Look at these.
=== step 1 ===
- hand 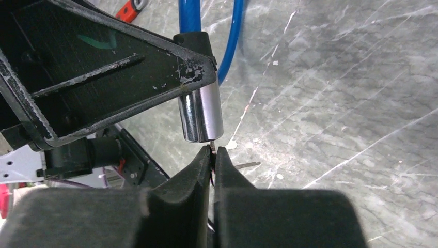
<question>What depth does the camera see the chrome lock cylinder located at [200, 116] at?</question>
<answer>0.123 m</answer>
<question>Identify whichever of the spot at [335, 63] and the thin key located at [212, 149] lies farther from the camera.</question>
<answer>The spot at [335, 63]</answer>
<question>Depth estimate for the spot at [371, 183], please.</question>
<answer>0.225 m</answer>
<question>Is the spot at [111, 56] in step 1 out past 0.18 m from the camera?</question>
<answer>No</answer>
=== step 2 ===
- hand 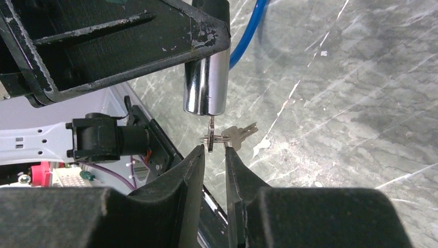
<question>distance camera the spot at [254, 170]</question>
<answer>0.301 m</answer>
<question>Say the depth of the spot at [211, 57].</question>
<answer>0.112 m</answer>
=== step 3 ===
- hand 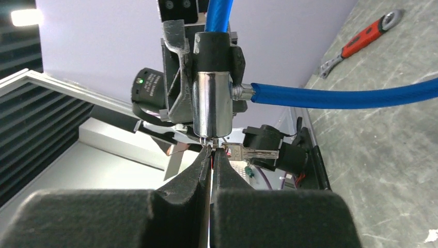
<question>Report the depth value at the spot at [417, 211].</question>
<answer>0.240 m</answer>
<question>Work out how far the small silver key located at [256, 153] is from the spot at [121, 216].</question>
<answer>0.431 m</answer>
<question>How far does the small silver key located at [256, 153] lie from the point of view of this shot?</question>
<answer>0.452 m</answer>
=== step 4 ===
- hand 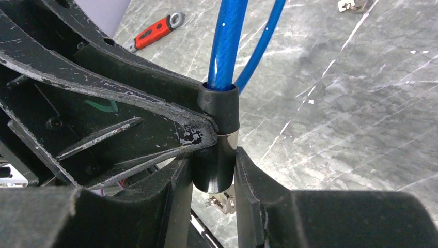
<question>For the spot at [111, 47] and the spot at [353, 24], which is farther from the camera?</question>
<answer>The spot at [353, 24]</answer>
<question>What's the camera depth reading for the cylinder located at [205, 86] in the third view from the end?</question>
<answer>0.116 m</answer>
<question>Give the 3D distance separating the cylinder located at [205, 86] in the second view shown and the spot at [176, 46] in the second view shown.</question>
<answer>0.024 m</answer>
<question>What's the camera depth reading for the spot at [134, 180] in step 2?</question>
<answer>0.534 m</answer>
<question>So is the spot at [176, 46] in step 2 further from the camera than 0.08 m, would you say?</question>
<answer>Yes</answer>
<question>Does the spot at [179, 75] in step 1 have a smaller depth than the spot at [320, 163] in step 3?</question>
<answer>Yes</answer>
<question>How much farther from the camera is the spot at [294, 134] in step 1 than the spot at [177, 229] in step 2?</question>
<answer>0.209 m</answer>
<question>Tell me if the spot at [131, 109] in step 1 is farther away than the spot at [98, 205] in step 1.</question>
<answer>Yes</answer>
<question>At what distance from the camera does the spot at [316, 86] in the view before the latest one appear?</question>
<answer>0.600 m</answer>
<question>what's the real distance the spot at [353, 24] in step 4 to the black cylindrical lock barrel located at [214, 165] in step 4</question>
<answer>0.286 m</answer>
